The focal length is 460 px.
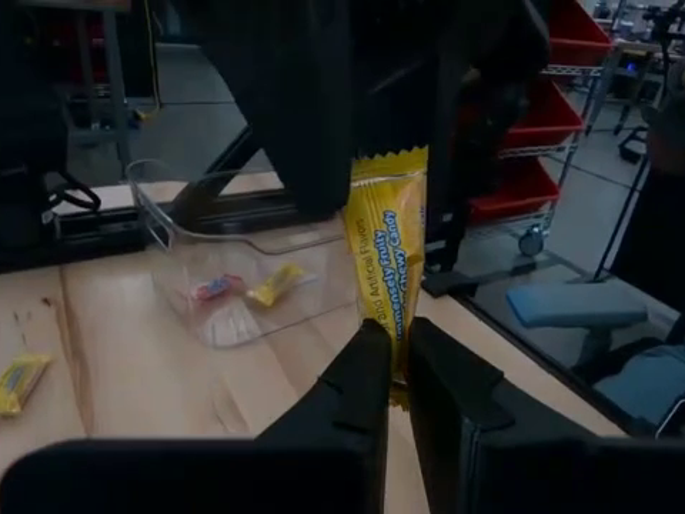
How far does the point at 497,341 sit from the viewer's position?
41.2 centimetres

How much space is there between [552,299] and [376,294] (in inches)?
32.19

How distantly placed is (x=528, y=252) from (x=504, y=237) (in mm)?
170

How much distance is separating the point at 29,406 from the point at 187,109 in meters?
3.997

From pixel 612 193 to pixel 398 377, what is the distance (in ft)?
13.265

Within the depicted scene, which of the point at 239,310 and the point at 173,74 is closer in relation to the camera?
the point at 239,310

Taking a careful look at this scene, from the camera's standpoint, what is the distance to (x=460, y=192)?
2.311 feet

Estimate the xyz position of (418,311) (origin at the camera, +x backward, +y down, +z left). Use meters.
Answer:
(-0.440, 0.052, -0.073)

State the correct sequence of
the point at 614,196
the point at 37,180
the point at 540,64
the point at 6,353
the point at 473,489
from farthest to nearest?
the point at 614,196 → the point at 37,180 → the point at 6,353 → the point at 540,64 → the point at 473,489

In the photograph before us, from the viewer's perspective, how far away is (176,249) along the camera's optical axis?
0.323 metres

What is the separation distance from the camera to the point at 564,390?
0.365 m

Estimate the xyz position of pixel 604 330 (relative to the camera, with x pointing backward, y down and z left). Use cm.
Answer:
(-87.2, 14.1, -50.1)

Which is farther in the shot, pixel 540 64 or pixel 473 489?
pixel 540 64

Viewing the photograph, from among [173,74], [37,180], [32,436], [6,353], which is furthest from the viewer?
[173,74]

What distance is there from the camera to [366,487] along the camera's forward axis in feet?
0.133

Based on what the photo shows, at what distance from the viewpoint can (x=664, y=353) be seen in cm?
72.7

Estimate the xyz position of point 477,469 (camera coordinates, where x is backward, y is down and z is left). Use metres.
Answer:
(-0.059, 0.027, -0.017)

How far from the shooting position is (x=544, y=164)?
7.346 ft

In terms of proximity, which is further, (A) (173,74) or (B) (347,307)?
(A) (173,74)

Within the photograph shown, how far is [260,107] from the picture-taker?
0.107 meters

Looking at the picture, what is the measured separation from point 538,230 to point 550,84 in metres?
0.738

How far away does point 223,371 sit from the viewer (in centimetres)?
34.6

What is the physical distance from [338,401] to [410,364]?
0.030m
